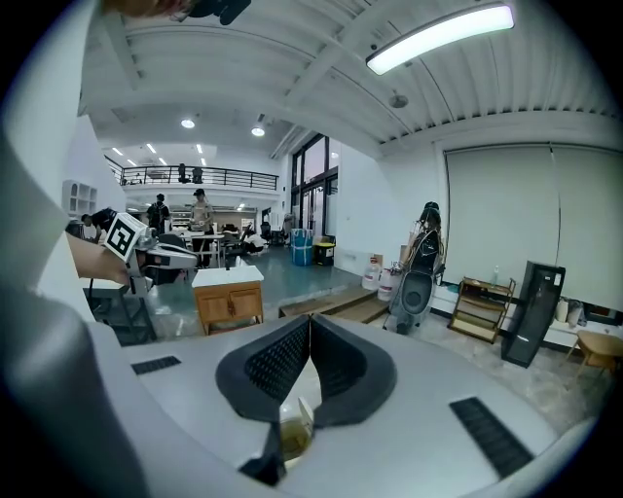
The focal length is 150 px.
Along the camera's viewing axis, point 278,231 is 7196 mm out.
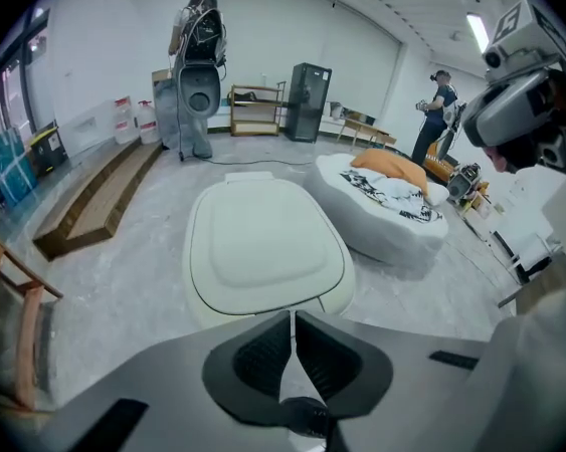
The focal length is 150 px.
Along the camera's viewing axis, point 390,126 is 2843 mm out.
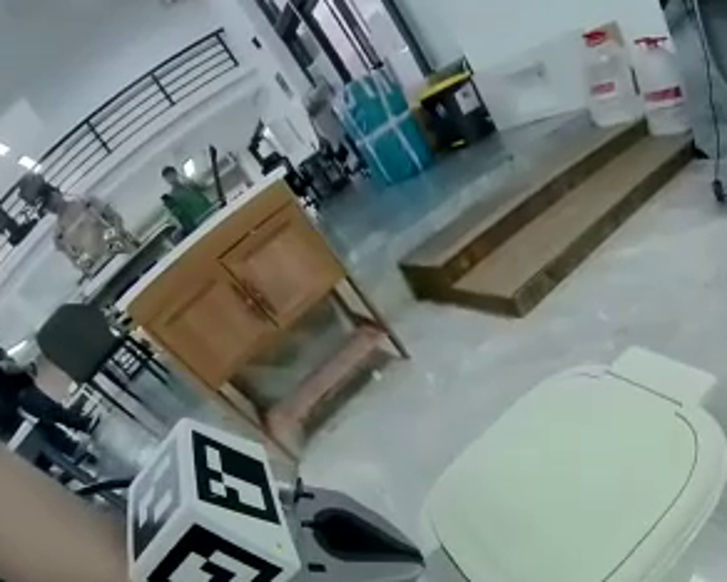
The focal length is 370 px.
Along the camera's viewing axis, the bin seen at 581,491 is 244 mm out.
